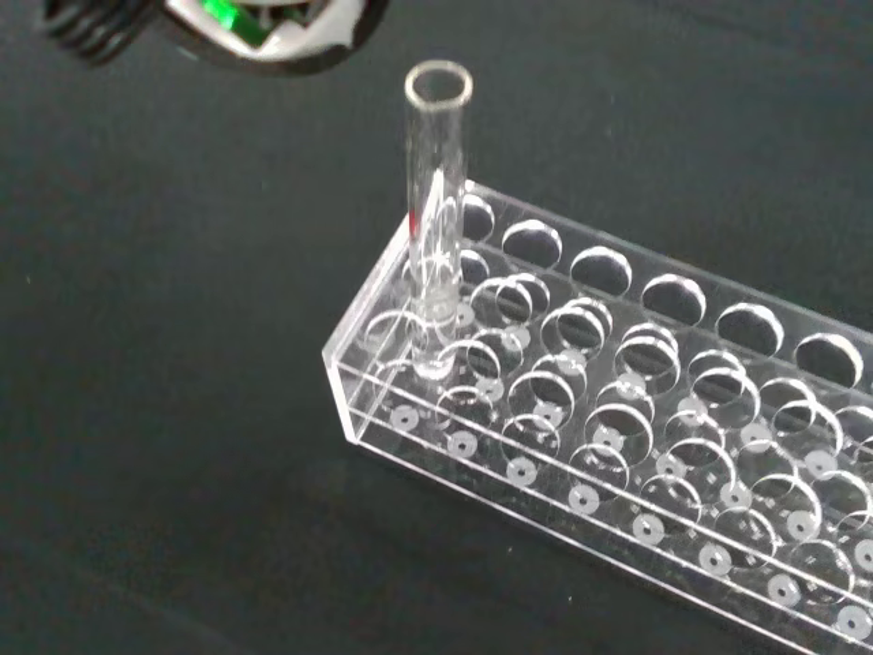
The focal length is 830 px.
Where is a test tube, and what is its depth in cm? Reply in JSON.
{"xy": [438, 85], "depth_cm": 19.9}
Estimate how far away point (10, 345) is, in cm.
32.9
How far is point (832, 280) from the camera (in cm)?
34.5
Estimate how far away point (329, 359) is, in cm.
24.7
